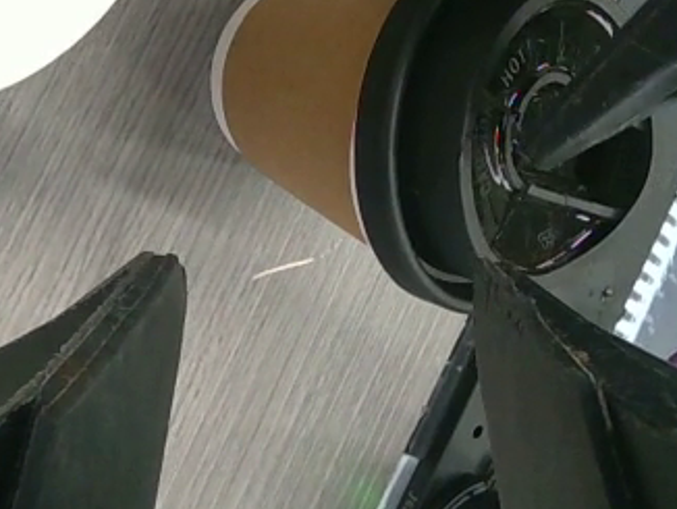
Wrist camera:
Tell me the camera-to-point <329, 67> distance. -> About 18.0 centimeters.
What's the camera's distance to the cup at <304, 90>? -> About 18.8 centimeters.
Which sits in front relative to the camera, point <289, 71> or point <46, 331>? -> Should be point <46, 331>.
